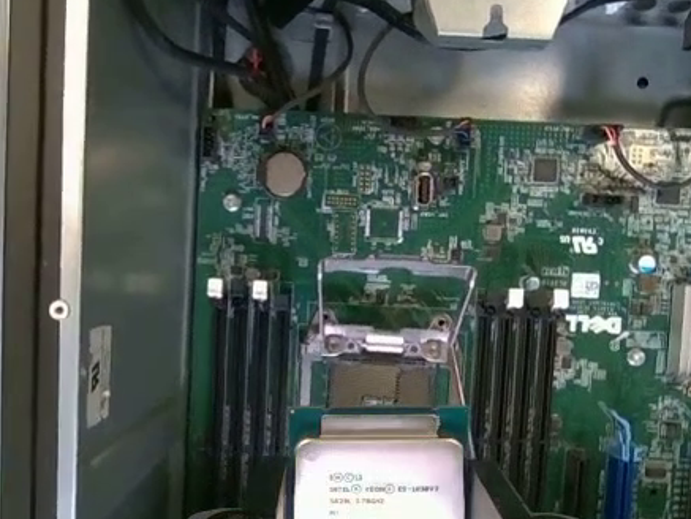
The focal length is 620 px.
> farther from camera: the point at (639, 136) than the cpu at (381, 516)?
yes
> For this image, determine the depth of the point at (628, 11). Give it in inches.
around 12.1 inches
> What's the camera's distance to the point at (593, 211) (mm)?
around 295 millimetres
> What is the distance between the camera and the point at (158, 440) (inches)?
around 10.0 inches
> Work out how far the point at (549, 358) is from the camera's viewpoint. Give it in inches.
around 11.5 inches
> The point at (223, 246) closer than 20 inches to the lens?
yes
